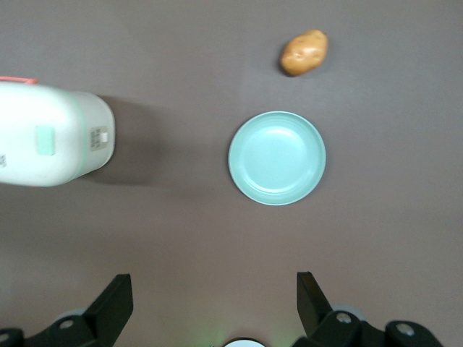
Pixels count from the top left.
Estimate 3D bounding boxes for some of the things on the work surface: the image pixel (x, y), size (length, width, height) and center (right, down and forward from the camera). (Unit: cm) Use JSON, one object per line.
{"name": "turquoise plate", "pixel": [275, 157], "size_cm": [19.4, 19.3, 2.0], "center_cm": [9.5, -3.0, 58.8]}

